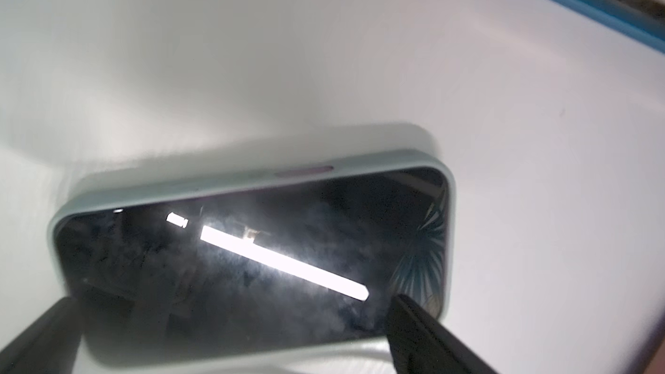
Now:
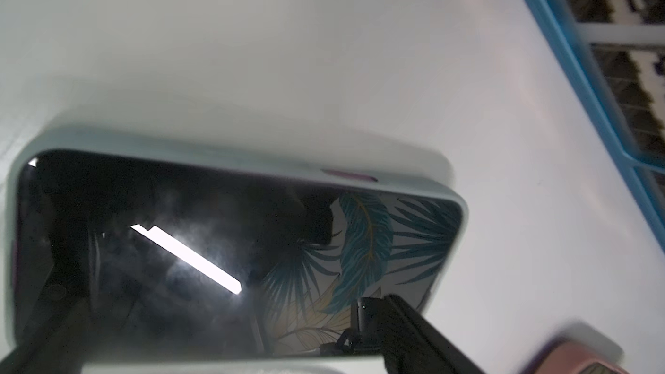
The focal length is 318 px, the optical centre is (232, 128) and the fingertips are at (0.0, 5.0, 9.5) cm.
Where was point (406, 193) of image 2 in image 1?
[367, 172]
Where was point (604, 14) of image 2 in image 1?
out of view
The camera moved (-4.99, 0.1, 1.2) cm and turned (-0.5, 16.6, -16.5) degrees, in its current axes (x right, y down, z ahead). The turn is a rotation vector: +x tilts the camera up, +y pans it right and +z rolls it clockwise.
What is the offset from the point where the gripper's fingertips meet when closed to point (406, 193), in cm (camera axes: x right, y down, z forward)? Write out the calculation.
In image 1: (367, 172)
Lens distortion: small
Without the rotation = (367, 172) rotated by (0.5, -16.6, 16.5) degrees = (253, 188)
Disparity in x = 253 - 406 = -153 px
Pixels from centre = 253 - 232 = 21 px
Depth = (focal length × move right - pixels from centre × move ahead) / disparity = (318 × (-4.99) - 21 × 1.2) / (-153) = (-1586.82 - 25.2) / (-153) = -1612.02 / (-153) = 10.5 cm
Right of the camera ≈ 5.7 cm
Down from the camera ≈ 2.0 cm
From the fingertips = (right, down, depth) - fingertips = (5.7, 2.0, 10.5) - (0.0, 5.0, 9.5) = (5.7, -3.0, 1.0) cm
Between the fingers? no
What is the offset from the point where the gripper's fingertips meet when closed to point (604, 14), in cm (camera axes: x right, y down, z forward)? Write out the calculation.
In image 1: out of view, so can't triangulate
Depth ≈ 9.4 cm
Right of the camera ≈ 11.1 cm
Down from the camera ≈ -3.2 cm
From the fingertips = (right, down, depth) - fingertips = (11.1, -3.2, 9.4) - (0.0, 5.0, 9.5) = (11.1, -8.2, -0.1) cm
Between the fingers? no
